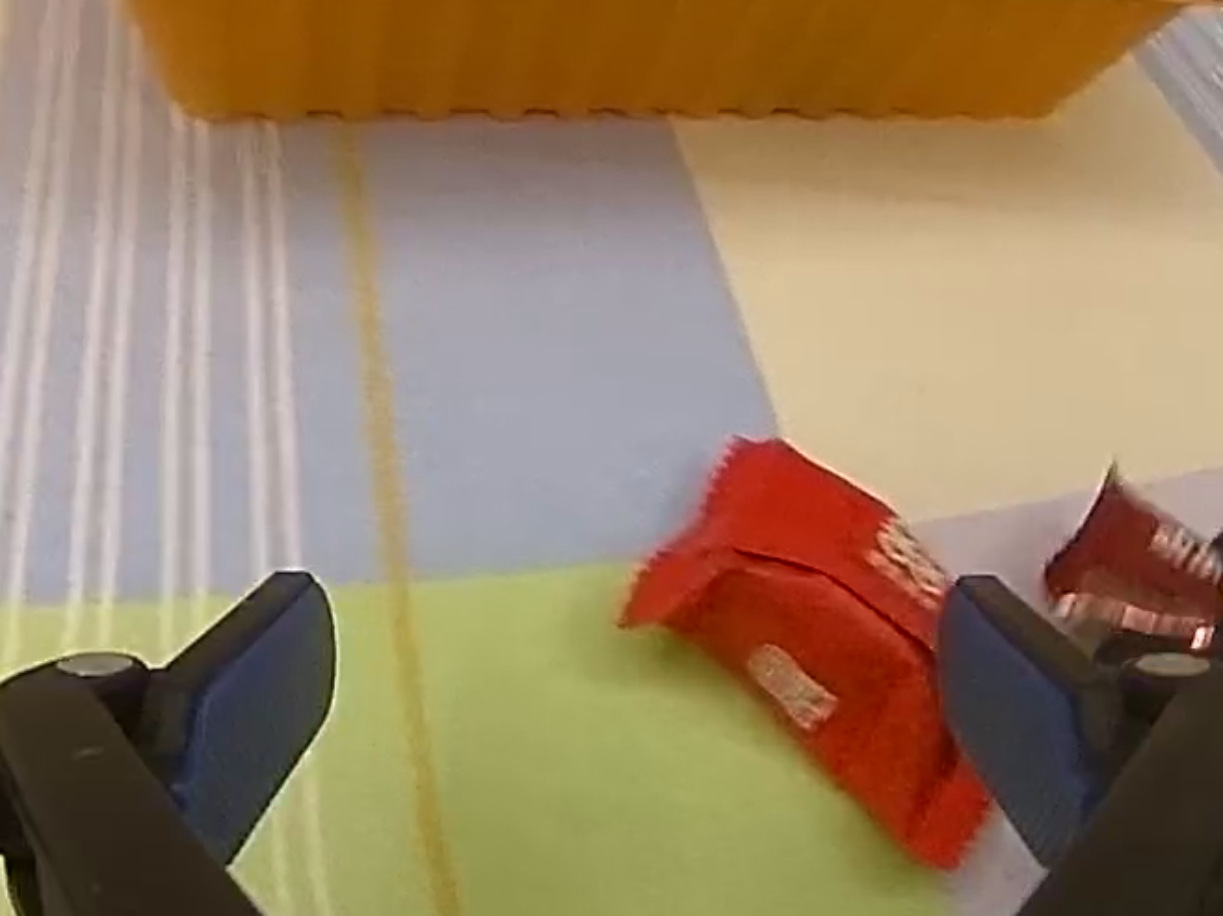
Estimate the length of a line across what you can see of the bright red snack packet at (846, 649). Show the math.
Physical size: about 3.4 cm
Endpoints: (784, 727), (926, 552)
Size in pixels = sqrt((926 - 784)^2 + (727 - 552)^2) = 225 px
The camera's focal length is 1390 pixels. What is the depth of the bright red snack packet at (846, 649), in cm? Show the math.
Distance from the camera = focal length * physical size / size in pixels = 1390 * 3.4 / 225 = 21.0 cm
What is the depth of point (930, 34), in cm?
29.6
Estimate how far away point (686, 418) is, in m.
0.250
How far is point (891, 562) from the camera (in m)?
0.205
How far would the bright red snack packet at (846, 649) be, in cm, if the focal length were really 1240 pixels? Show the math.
Distance from the camera = focal length * physical size / size in pixels = 1240 * 3.4 / 225 = 18.7 cm
